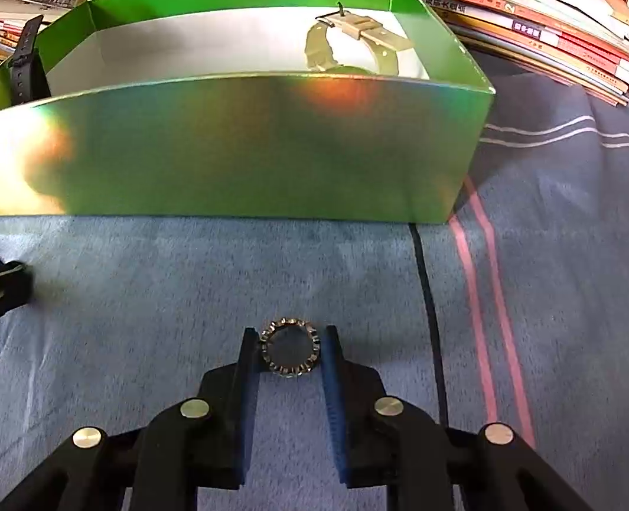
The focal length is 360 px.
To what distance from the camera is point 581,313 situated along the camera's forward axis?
5.36 inches

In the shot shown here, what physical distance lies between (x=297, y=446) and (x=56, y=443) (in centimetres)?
9.4

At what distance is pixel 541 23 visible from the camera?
0.772ft

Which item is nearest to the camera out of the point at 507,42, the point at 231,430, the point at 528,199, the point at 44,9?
the point at 231,430

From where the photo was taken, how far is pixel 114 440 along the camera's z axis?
0.218 feet

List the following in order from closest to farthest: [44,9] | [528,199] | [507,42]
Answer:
[528,199] < [507,42] < [44,9]

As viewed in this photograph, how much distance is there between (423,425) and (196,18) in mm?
320

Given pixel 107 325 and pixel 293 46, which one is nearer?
pixel 107 325

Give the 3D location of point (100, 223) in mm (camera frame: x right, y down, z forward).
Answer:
(-109, -16, 162)

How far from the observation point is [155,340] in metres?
0.130

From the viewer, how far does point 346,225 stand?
163 millimetres

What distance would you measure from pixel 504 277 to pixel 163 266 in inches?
5.92

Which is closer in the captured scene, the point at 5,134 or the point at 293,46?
the point at 5,134

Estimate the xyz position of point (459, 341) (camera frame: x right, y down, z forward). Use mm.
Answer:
(56, 33, 131)

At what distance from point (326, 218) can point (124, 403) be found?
0.115 m

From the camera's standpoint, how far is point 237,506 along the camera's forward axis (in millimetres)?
96

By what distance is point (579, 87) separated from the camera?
0.797ft

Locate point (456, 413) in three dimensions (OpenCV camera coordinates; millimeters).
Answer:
(52, 57, 115)

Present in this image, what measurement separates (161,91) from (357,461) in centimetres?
12.2

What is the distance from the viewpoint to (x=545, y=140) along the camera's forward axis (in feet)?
0.660

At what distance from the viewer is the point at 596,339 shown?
0.128 metres

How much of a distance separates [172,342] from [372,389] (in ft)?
0.263

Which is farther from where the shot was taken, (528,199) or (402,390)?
(528,199)
